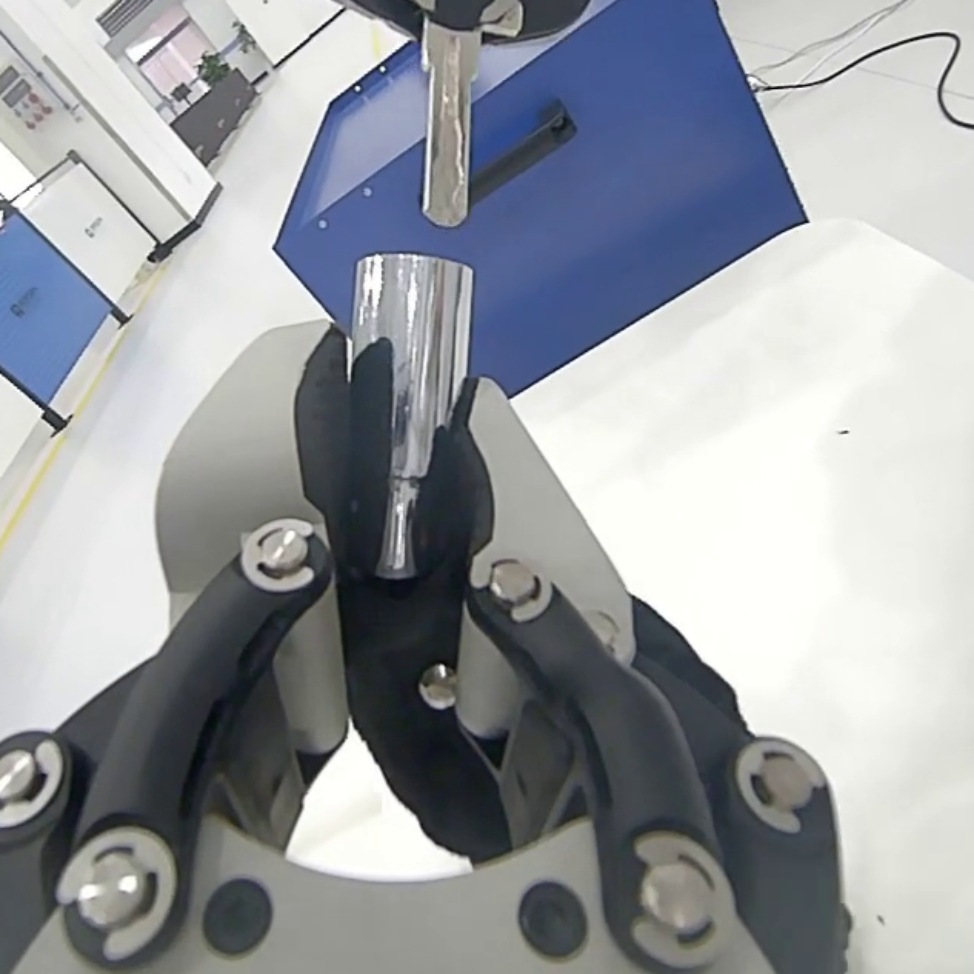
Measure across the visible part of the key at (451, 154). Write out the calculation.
Actual span: about 3.3 cm
Edge pixels: (451, 31), (451, 226)
Span in the image = 226 - 31 = 195 px
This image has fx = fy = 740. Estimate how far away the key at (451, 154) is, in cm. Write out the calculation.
Distance from the camera = focal length * actual span / span in the image = 740 * 3.3 / 195 = 12.5 cm
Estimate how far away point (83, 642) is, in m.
2.212
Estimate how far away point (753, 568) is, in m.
0.393
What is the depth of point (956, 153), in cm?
146.0
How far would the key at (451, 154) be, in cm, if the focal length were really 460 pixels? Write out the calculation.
Distance from the camera = focal length * actual span / span in the image = 460 * 3.3 / 195 = 7.8 cm
